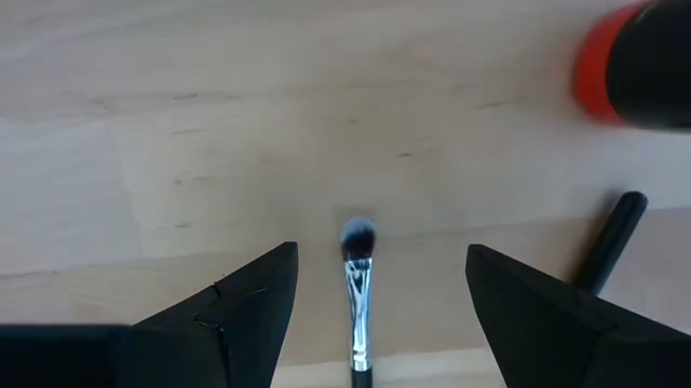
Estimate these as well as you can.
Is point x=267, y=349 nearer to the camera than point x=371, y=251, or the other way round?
Point x=267, y=349

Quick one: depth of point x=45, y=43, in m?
~0.094 m

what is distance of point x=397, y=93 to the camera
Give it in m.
~0.100 m

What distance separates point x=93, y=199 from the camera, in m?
~0.106 m

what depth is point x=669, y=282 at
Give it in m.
~0.120 m

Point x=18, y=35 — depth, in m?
~0.093 m

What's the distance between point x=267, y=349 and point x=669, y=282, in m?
~0.136 m

